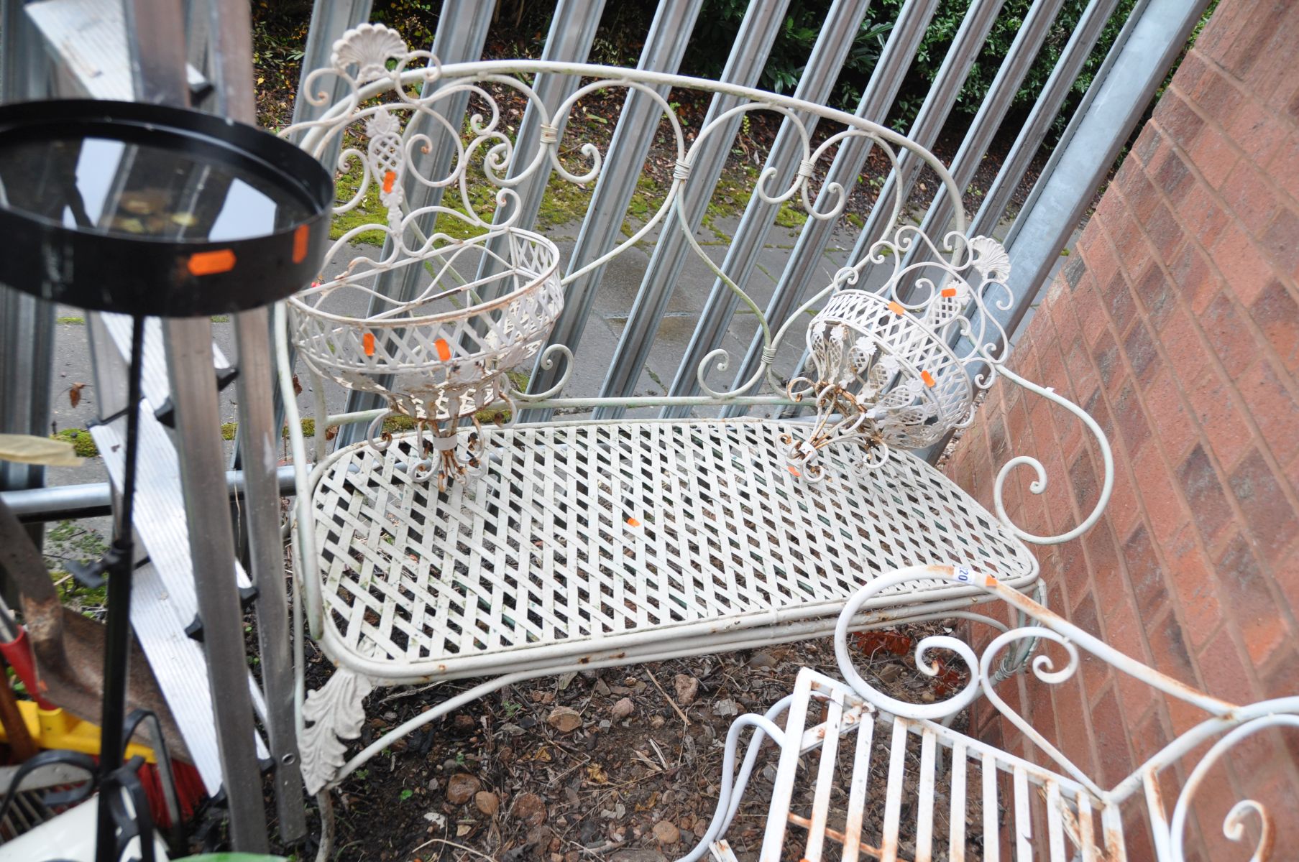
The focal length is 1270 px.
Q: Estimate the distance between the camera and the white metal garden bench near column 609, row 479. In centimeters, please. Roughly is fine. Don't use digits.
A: one hundred eighty-four centimetres
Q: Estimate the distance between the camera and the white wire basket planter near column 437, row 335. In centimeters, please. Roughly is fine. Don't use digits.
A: one hundred fifty-six centimetres
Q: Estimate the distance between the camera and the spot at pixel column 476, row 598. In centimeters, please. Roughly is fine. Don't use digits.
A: one hundred fifty-nine centimetres
